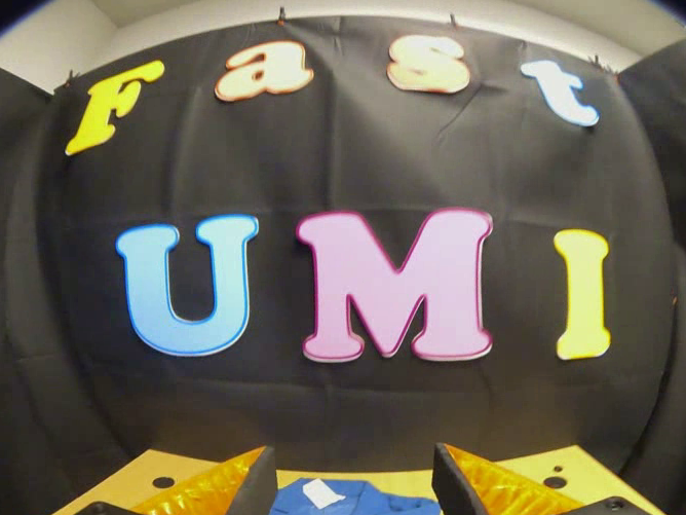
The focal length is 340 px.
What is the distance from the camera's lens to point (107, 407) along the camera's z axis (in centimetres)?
58.4

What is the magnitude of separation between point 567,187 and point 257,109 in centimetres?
71.8

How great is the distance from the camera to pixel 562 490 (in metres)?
0.376

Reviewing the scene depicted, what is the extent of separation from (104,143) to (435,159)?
803 millimetres

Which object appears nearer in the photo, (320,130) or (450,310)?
(450,310)

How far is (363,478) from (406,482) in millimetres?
94

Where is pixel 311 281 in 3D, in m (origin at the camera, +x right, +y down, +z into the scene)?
(-0.058, 0.049, 0.600)

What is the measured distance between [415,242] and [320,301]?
21.3 cm

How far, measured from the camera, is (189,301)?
599 millimetres

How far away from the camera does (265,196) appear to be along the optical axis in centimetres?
62.7

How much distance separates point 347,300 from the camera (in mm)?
588

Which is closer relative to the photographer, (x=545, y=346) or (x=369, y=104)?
(x=545, y=346)

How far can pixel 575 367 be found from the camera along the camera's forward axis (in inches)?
21.50

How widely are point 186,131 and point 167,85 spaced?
21.7 centimetres

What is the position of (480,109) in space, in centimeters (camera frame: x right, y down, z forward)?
(31.2, -40.7, 65.1)

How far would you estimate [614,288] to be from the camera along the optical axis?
0.565 metres

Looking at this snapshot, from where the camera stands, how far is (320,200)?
2.034 feet

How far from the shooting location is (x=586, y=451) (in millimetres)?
527

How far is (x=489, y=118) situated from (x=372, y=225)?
0.418 meters

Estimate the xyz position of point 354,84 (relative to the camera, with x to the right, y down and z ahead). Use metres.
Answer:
(0.026, -0.458, 0.662)
